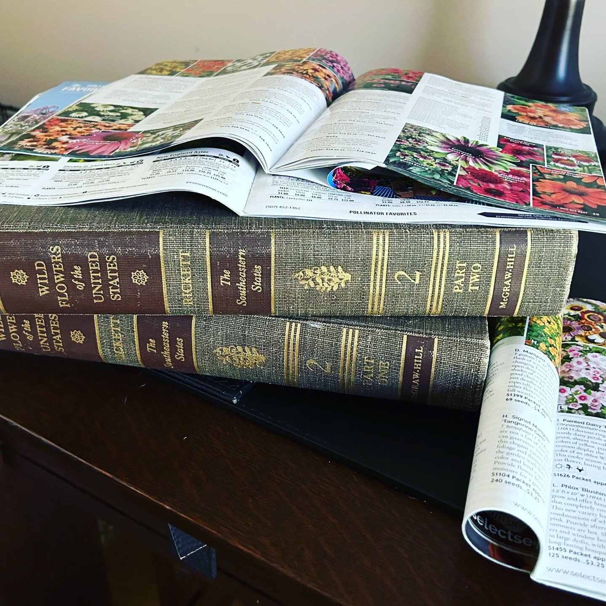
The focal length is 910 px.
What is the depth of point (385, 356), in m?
0.512
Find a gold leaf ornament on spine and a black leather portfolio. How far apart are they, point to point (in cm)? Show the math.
Gold leaf ornament on spine: at (323, 278), depth: about 50.0 cm
Black leather portfolio: at (360, 433), depth: about 50.6 cm
Offset in the image plane: about 8.9 cm
Depth offset = 50.6 - 50.0 = 0.6 cm
Straight-line distance = sqrt(offset in the image plane^2 + depth offset^2) = sqrt(8.9^2 + 0.6^2) = 8.9 cm
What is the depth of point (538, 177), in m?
0.544
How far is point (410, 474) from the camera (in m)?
0.482
